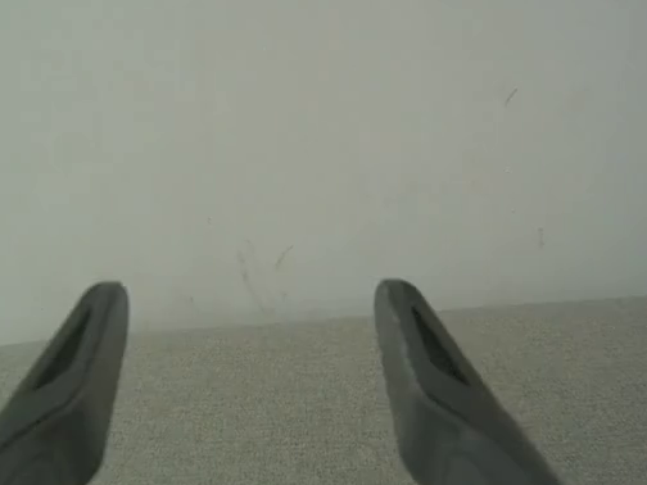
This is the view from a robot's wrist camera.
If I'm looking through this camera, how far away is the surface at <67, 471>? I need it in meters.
Maybe 0.079 m.
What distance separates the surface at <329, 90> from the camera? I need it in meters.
It's roughly 0.499 m from the lens.
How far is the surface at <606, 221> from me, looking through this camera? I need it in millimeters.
552 mm from the camera.
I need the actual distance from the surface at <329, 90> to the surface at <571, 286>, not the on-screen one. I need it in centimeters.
I get 28.1 cm.
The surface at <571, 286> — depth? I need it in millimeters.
Close to 583 mm.
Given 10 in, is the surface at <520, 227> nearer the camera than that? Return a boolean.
false
